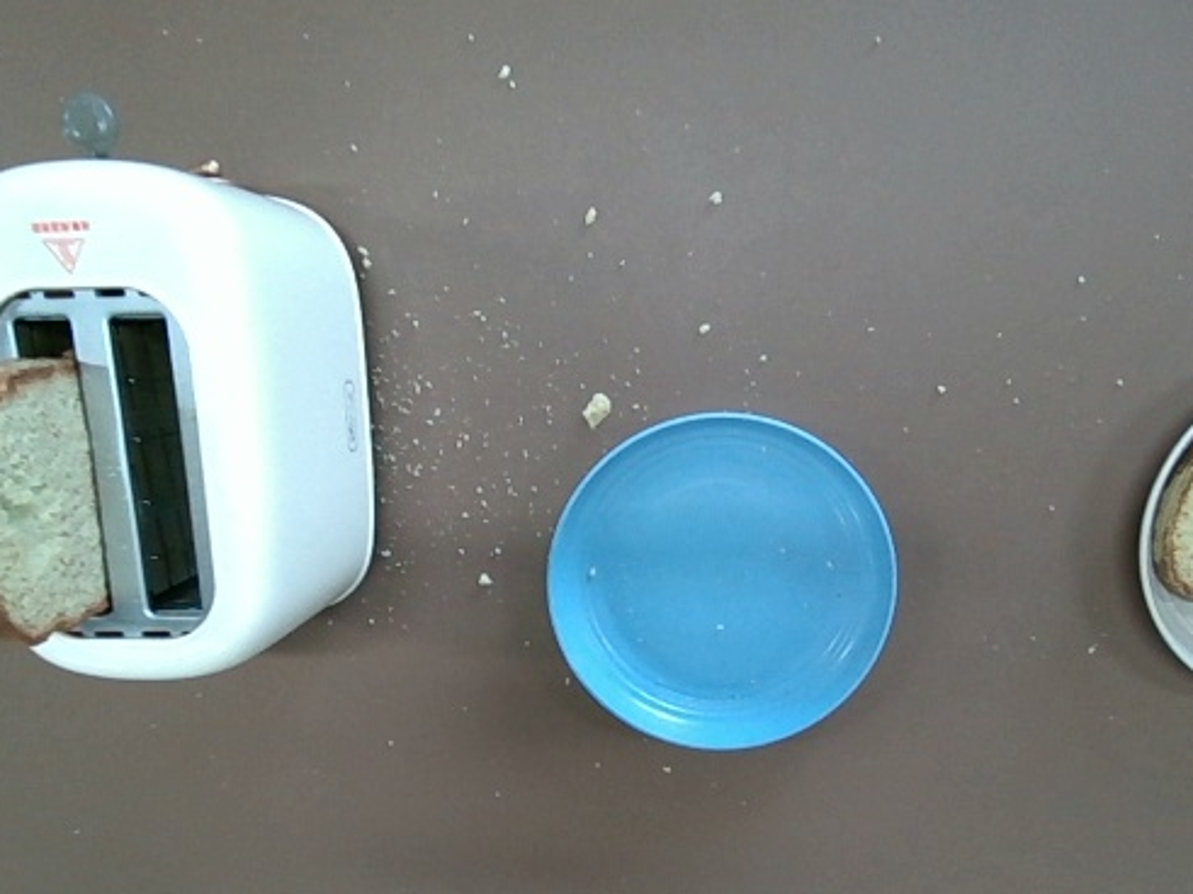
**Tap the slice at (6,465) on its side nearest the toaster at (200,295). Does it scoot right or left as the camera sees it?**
Left

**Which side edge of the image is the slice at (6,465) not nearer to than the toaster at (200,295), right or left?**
Right

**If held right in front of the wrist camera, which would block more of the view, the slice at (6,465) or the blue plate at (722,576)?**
The blue plate

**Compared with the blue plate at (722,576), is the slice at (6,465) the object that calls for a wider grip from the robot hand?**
No

